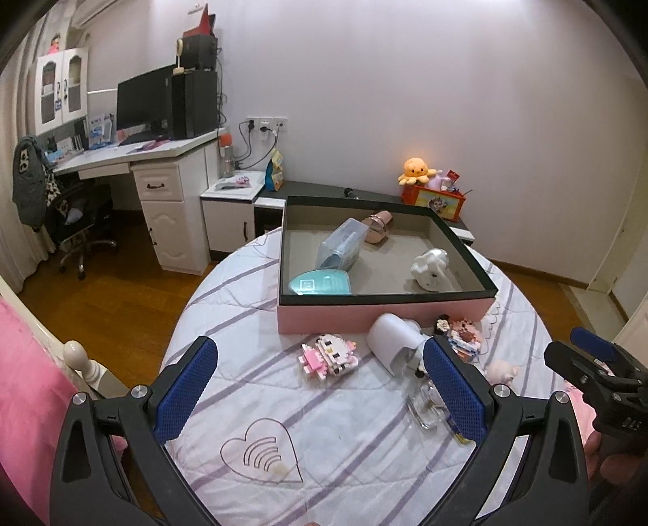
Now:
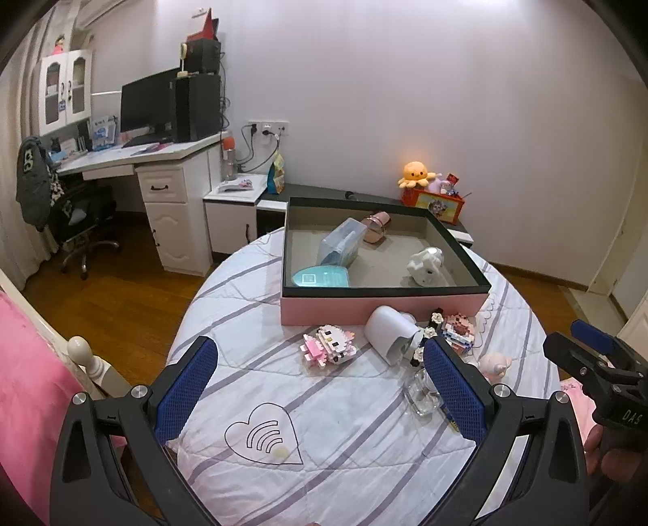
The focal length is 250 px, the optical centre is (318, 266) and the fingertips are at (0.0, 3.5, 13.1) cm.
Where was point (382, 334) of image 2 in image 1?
[386, 344]
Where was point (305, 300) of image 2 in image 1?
[303, 308]
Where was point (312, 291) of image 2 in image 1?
[310, 299]
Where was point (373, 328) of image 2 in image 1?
[376, 337]
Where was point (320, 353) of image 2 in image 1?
[319, 365]
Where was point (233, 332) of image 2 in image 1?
[228, 342]
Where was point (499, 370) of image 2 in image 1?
[507, 379]
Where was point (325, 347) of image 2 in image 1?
[325, 358]
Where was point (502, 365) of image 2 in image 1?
[509, 374]
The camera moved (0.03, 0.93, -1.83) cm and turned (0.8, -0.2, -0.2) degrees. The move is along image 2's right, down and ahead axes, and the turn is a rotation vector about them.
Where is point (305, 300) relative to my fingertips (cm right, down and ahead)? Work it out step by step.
Same point in image 1: (303, 308)
Lens distortion: small
Corrected for the turn = (303, 308) rotated by (-0.8, 0.2, 0.2) degrees = (304, 312)
Disparity in y = 312 - 300 = 12 px
Pixels from centre = 312 - 266 = 46 px
Depth = (focal length * move down - pixels from centre * move ahead) / disparity = (250 * 0.93 - 46 * (-1.83)) / 12 = (232.5 - (-84.18)) / 12 = 316.68 / 12 = 26.4 cm
Right of the camera = (x - centre x) * depth / focal length = (305 - 318) * 26.4 / 250 = -1.4 cm
Down from the camera = (y - centre y) * depth / focal length = (300 - 266) * 26.4 / 250 = 3.6 cm
Offset = (right, down, depth) - fingertips = (-1.4, 3.6, 26.4) - (0.0, 3.5, 13.1) = (-1.4, 0.1, 13.3) cm
Would the fingertips close on that exact spot? no
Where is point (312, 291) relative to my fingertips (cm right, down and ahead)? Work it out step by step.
Same point in image 1: (310, 299)
Lens distortion: small
Corrected for the turn = (310, 299) rotated by (-0.8, 0.2, 0.2) degrees = (311, 303)
Disparity in y = 303 - 291 = 12 px
Pixels from centre = 303 - 266 = 37 px
Depth = (focal length * move down - pixels from centre * move ahead) / disparity = (250 * 0.93 - 37 * (-1.83)) / 12 = (232.5 - (-67.71)) / 12 = 300.21 / 12 = 25.0 cm
Right of the camera = (x - centre x) * depth / focal length = (312 - 318) * 25.0 / 250 = -0.6 cm
Down from the camera = (y - centre y) * depth / focal length = (291 - 266) * 25.0 / 250 = 2.5 cm
Offset = (right, down, depth) - fingertips = (-0.6, 2.5, 25.0) - (0.0, 3.5, 13.1) = (-0.6, -1.0, 11.9) cm
Would the fingertips close on that exact spot? no
